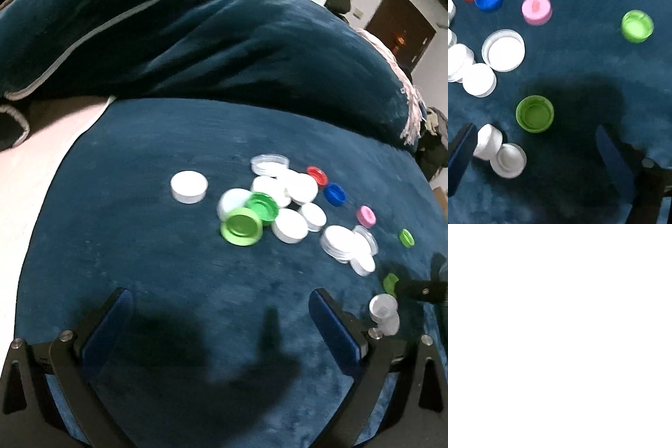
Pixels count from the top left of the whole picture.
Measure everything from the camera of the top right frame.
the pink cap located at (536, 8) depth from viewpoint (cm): 15.4
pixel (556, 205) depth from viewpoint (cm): 15.2
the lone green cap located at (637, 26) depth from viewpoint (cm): 14.6
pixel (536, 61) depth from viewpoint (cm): 16.0
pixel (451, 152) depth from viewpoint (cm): 7.5
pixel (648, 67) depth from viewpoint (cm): 15.5
